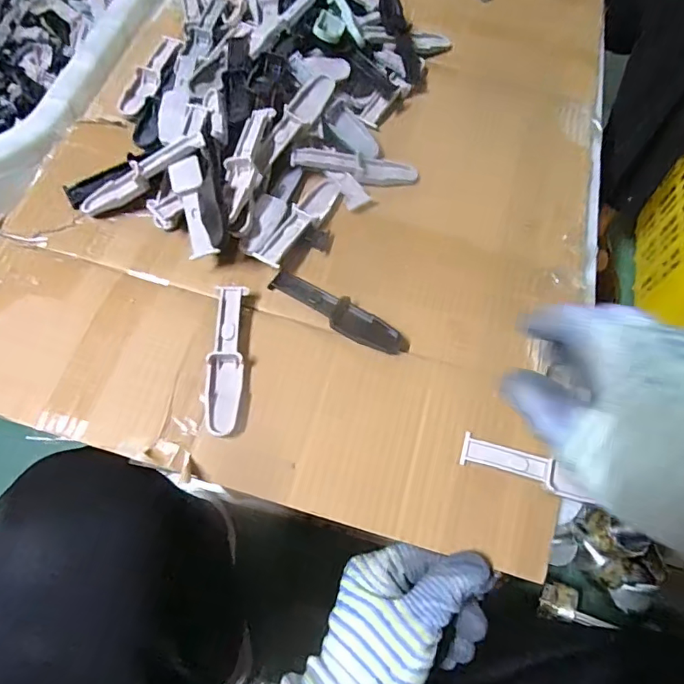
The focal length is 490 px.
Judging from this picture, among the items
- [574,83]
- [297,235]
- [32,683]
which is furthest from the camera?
[574,83]

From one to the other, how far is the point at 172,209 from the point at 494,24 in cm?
40.9

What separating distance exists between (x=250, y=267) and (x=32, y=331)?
0.500 feet

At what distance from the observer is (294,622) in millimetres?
311

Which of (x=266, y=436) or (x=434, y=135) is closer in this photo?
(x=266, y=436)

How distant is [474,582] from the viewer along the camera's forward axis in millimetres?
281

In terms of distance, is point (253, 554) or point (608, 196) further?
point (608, 196)

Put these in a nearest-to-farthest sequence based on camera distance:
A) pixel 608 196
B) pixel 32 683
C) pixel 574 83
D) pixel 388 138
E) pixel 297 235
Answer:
pixel 32 683 → pixel 297 235 → pixel 388 138 → pixel 574 83 → pixel 608 196

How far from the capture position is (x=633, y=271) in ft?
2.952

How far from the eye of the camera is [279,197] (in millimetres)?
380

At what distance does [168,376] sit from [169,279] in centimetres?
7.6

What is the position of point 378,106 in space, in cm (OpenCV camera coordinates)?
(3.3, -21.2, 44.3)

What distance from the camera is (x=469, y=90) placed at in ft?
1.569

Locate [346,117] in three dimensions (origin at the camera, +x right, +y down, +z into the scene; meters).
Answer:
(0.004, -0.190, 0.416)

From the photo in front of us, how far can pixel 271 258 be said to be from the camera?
34.8 cm

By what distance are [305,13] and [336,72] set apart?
76 millimetres

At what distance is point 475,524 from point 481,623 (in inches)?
2.16

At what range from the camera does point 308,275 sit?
36.7cm

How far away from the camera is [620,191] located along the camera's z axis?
2.428 feet

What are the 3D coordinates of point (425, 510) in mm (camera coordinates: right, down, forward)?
(52, 104, 303)

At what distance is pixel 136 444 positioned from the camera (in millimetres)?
303

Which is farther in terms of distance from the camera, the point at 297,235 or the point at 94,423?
the point at 297,235

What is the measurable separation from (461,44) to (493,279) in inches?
11.32
